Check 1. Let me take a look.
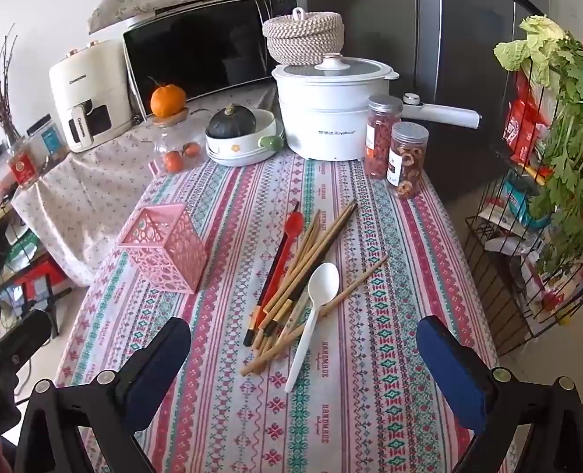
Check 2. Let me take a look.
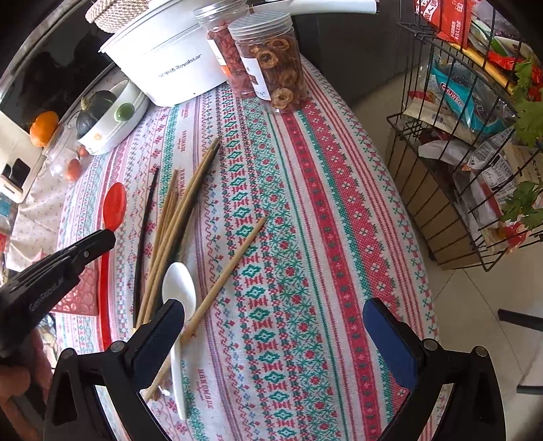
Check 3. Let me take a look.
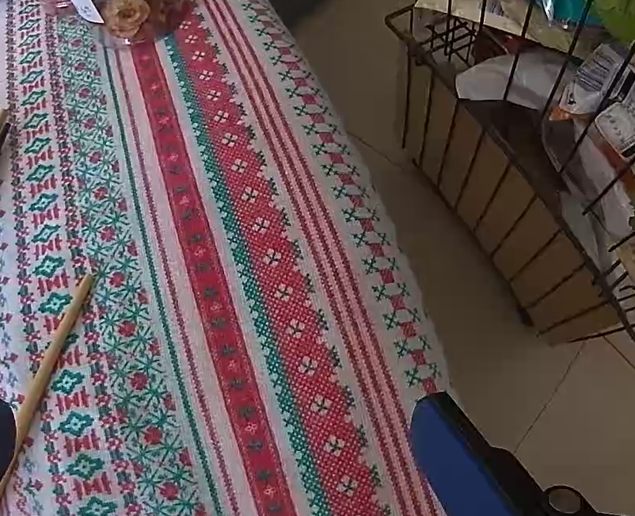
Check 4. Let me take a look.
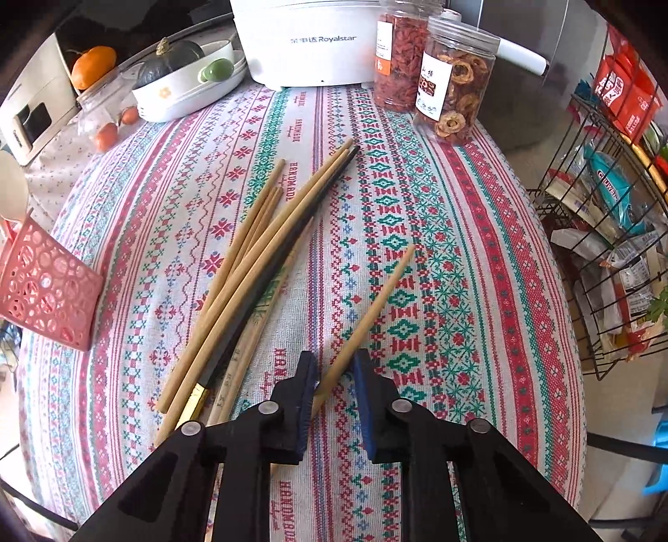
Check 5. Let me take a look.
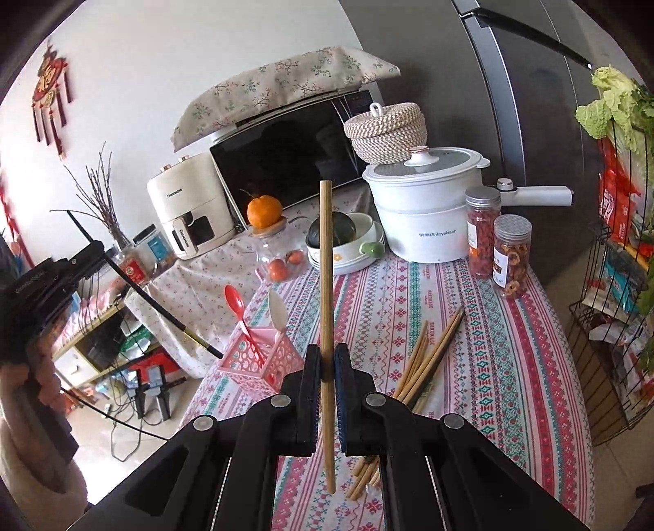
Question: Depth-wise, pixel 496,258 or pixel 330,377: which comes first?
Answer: pixel 330,377

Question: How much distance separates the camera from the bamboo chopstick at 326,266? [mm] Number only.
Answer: 118

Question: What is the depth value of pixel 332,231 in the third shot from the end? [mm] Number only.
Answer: 190

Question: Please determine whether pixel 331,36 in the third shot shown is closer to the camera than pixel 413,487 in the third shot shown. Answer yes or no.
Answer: no

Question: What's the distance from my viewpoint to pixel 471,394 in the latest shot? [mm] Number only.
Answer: 242

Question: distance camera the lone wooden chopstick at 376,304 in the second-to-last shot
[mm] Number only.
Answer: 135

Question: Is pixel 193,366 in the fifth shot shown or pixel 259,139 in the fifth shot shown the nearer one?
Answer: pixel 259,139 in the fifth shot shown

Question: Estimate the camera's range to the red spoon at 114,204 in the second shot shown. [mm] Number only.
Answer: 163

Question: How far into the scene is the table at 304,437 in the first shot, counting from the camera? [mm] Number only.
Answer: 204

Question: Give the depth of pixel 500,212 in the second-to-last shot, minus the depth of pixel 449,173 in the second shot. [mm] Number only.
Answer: -81

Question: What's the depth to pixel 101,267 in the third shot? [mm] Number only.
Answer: 191

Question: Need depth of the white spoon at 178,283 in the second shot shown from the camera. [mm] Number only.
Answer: 170

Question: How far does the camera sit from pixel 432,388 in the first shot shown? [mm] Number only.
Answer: 214

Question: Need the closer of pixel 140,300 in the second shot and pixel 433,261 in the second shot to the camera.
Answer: pixel 140,300 in the second shot

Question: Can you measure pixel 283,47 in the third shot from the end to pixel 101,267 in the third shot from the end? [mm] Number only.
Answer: 140

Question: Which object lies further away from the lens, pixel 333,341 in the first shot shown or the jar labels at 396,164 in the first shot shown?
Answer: jar labels at 396,164 in the first shot shown

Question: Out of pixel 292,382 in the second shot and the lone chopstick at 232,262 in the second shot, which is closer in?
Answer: pixel 292,382 in the second shot

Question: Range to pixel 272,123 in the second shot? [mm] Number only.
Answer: 225

